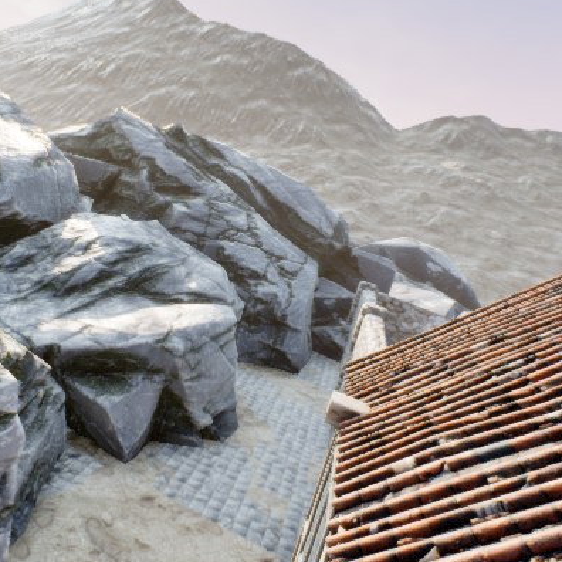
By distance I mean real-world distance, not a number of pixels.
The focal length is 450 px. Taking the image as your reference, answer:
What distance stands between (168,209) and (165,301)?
20.6ft

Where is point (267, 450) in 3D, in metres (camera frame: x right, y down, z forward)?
(-0.37, 3.58, 10.25)

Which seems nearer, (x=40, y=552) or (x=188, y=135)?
(x=40, y=552)

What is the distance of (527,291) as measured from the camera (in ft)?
23.0

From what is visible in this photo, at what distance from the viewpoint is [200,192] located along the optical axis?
57.3ft

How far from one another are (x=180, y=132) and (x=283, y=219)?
6.13 metres

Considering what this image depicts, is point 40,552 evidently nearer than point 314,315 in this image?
Yes

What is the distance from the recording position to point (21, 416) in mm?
6125

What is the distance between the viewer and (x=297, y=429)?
11765 millimetres

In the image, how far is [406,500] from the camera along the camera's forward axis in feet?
11.3

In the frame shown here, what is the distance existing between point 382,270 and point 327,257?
9.16ft

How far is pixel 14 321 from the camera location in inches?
324

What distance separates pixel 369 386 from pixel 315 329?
12.8 metres

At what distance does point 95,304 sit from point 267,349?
22.9 feet

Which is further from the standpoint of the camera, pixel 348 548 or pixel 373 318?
pixel 373 318

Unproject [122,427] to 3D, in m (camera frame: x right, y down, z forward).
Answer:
(-2.77, 2.51, 7.87)

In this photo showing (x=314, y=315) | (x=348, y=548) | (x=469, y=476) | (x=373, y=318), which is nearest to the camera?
(x=348, y=548)

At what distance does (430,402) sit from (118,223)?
10.3m

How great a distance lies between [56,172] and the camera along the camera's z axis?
38.8 ft

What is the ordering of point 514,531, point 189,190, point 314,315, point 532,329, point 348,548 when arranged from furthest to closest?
1. point 314,315
2. point 189,190
3. point 532,329
4. point 348,548
5. point 514,531

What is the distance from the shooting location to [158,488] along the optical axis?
25.4 ft

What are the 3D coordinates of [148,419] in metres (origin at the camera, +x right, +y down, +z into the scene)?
(-2.46, 2.49, 8.36)

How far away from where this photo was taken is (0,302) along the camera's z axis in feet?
28.4
